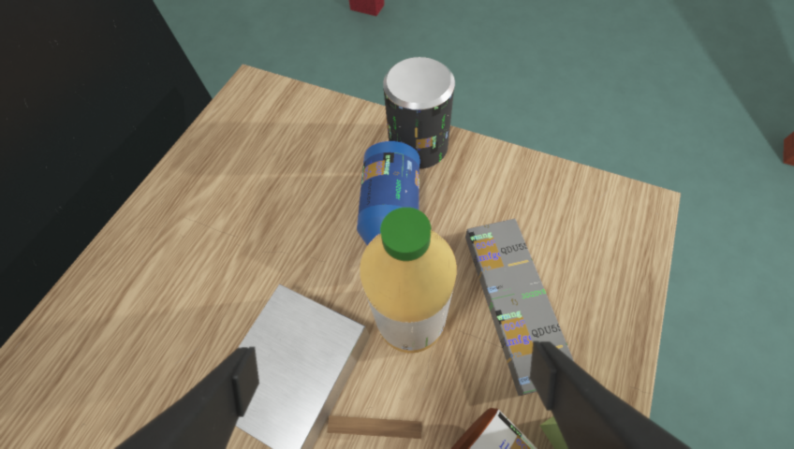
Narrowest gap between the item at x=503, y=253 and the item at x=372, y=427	4 in
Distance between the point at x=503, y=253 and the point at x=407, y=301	7 in
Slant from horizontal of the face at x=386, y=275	61 deg
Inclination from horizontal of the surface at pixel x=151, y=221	0 deg
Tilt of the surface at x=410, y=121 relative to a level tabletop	90 deg
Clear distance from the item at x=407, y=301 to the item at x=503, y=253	2 in
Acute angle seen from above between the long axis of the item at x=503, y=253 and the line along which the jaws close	79 deg
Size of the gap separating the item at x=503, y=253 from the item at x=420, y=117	4 in
